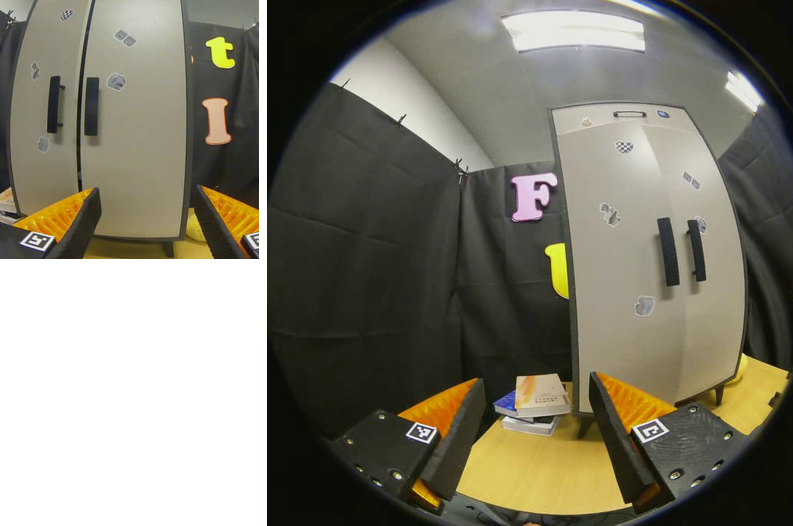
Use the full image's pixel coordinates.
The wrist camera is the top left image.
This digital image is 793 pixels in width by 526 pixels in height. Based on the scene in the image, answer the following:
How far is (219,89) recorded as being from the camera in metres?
1.249

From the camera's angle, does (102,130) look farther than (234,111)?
No

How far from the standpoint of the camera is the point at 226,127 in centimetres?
123.5

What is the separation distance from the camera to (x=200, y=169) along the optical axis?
1247mm

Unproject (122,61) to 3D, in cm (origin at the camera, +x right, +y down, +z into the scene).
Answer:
(-2.1, -19.0, 45.8)

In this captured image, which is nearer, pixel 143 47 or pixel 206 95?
pixel 143 47

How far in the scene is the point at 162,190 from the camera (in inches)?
17.68

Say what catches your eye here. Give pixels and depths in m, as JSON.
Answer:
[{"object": "tall pale grey shoe cabinet", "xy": [103, 104], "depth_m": 0.463}]

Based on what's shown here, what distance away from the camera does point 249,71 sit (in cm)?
121.4

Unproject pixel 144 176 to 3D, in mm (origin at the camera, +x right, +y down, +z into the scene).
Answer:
(35, 126, 454)

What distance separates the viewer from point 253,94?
3.880 feet

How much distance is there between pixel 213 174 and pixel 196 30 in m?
1.260

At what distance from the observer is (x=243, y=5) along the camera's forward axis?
3.742 feet

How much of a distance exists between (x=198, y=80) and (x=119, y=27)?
3.139 ft

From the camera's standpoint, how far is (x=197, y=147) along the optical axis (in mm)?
1246

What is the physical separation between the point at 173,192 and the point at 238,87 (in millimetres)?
1185

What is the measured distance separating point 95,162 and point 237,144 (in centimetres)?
110.3
